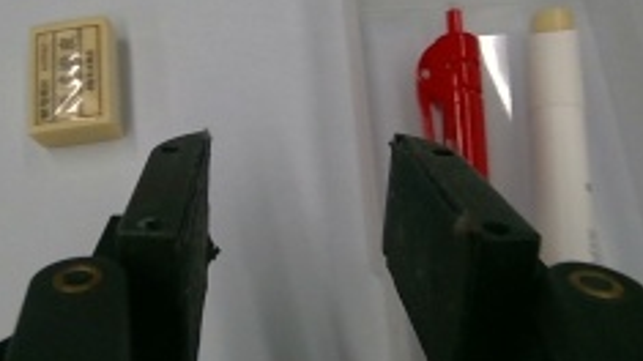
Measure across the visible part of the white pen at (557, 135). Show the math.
Real size: about 1.2 cm
Opposite edges: (535, 137), (586, 134)
Size in pixels = sqrt((586 - 535)^2 + (137 - 134)^2) = 51 px
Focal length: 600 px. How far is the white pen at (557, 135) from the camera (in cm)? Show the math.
Depth = focal length * real size / size in pixels = 600 * 1.2 / 51 = 14.1 cm
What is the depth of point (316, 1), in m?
0.175
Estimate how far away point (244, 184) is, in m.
0.157
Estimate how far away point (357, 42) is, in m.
0.163
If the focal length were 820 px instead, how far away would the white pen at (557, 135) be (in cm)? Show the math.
Depth = focal length * real size / size in pixels = 820 * 1.2 / 51 = 19.3 cm
